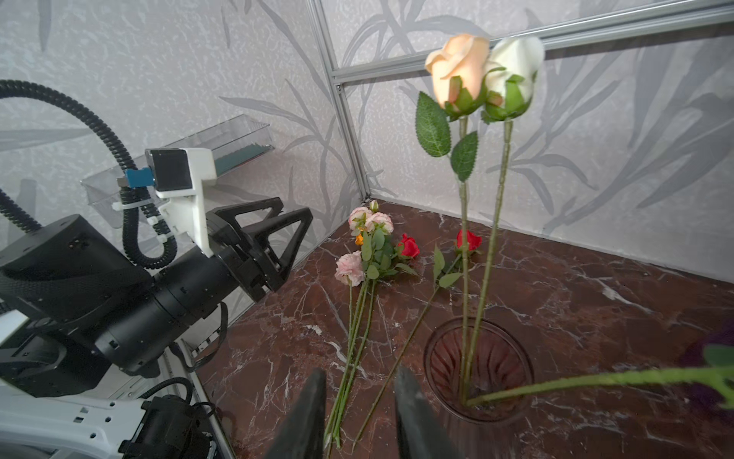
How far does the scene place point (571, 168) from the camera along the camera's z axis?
52.7 centimetres

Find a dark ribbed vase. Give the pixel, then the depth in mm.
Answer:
[478, 367], 289 mm

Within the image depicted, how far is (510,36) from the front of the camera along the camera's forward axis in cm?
46.6

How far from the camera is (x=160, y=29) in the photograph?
52.0 centimetres

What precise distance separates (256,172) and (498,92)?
0.65 m

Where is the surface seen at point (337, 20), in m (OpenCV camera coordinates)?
(-0.053, -0.533, 0.697)

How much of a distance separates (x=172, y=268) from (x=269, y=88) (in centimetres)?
60.6

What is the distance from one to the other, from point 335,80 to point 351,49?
89 mm

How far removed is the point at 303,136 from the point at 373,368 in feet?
2.08

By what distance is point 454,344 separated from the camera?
288 mm

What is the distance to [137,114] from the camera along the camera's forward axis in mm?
527

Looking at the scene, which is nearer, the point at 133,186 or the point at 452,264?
the point at 133,186

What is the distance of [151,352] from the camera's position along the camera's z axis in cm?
22.4

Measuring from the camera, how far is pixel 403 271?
0.65 meters

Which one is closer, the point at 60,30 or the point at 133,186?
the point at 133,186

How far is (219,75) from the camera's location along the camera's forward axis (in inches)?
23.98

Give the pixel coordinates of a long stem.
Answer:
[595, 380]

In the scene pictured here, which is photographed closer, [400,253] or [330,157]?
[400,253]

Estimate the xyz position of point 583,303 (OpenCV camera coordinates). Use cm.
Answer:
(41.5, 12.4, 47.3)
